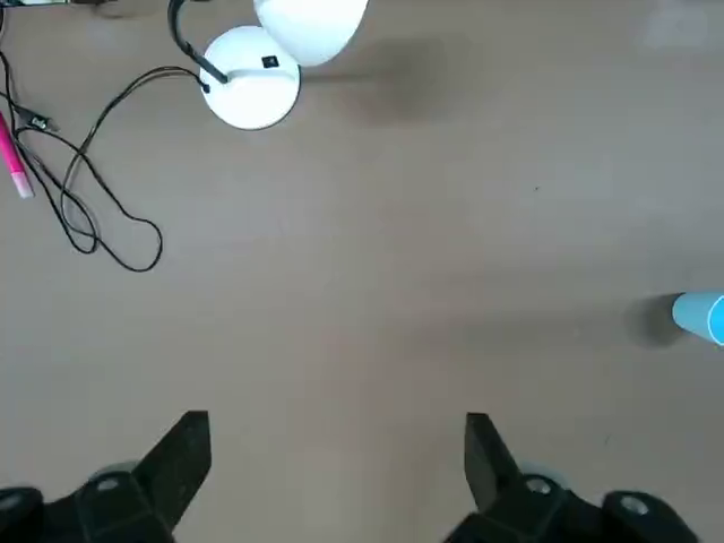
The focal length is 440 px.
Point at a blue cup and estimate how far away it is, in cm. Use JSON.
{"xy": [703, 317], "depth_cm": 57.6}
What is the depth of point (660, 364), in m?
0.66
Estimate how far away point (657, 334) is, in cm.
65.3
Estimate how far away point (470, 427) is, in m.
0.13
